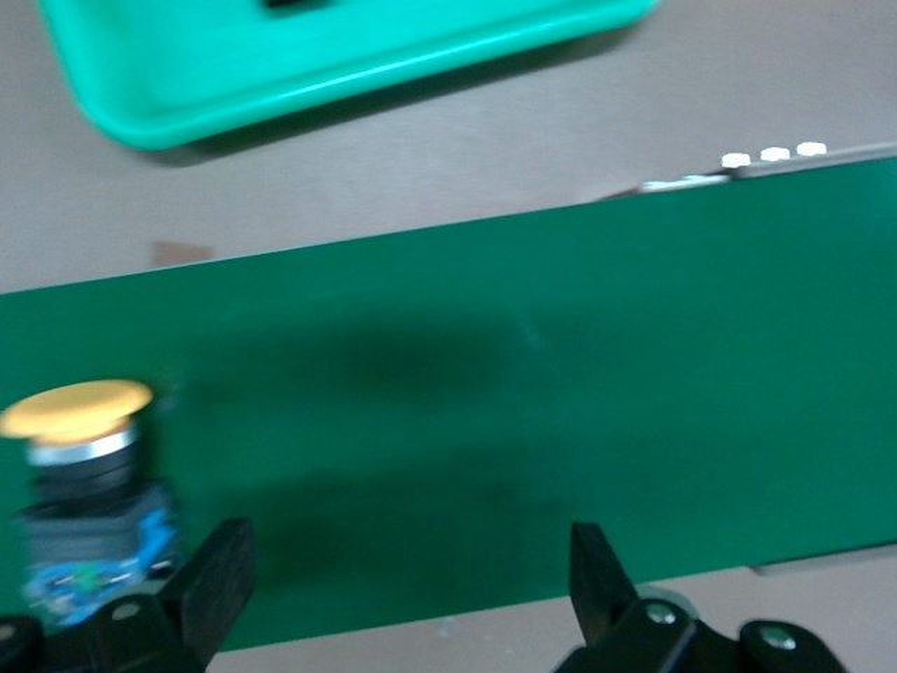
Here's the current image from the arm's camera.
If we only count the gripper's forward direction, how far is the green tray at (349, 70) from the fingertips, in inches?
3.3 inches

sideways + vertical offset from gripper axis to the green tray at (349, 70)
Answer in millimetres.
left: 31 millimetres, up: 164 millimetres

